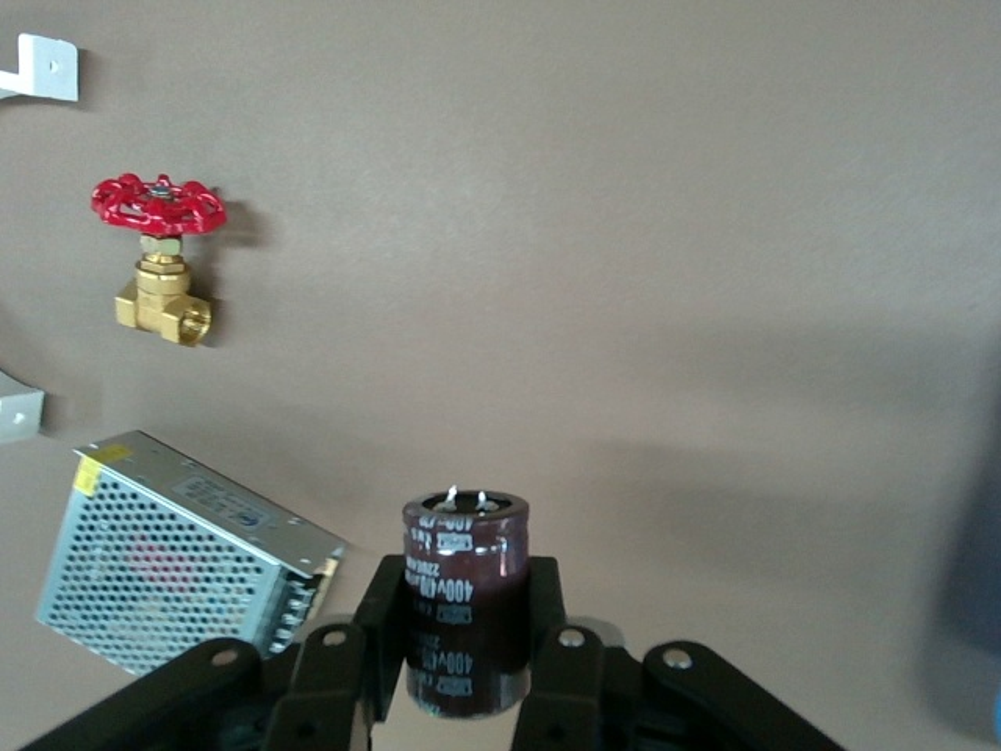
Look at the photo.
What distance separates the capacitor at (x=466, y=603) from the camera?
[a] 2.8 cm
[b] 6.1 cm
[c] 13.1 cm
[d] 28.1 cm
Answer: [c] 13.1 cm
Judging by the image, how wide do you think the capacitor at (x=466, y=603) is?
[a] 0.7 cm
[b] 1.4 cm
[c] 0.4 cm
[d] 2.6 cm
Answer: [d] 2.6 cm
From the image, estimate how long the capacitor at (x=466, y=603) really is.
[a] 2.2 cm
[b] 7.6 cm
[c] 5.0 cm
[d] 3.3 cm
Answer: [c] 5.0 cm
